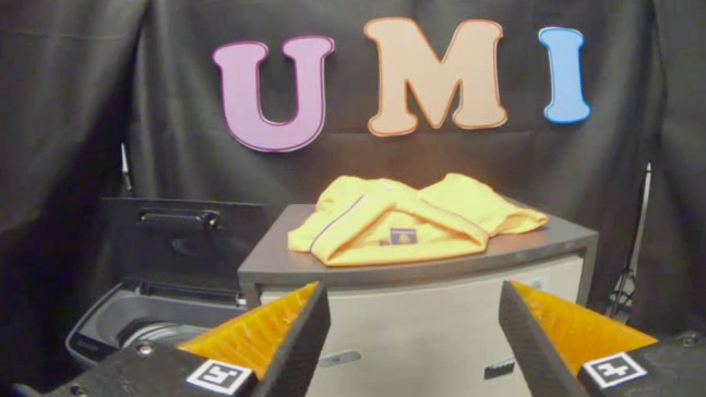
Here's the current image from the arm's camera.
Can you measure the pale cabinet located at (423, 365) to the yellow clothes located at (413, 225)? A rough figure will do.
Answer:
187 millimetres.
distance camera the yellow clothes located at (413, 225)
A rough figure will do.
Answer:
373 millimetres.
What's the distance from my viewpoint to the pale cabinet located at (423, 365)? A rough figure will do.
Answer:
356 millimetres.
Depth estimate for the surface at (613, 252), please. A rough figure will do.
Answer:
907 millimetres.
